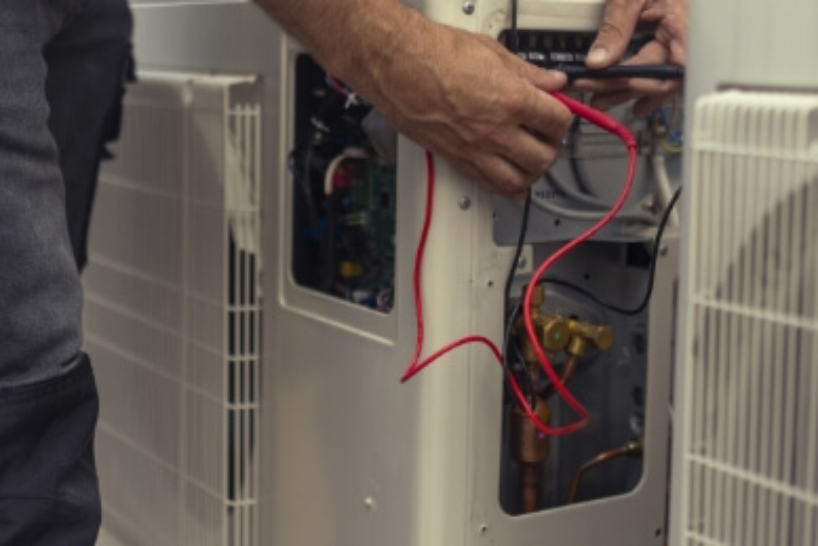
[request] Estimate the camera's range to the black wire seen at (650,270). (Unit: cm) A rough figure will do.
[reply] 210 centimeters
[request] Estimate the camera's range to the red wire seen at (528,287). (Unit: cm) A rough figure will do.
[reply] 202 centimeters
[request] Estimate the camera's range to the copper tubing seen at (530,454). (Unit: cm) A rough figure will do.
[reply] 208 centimeters
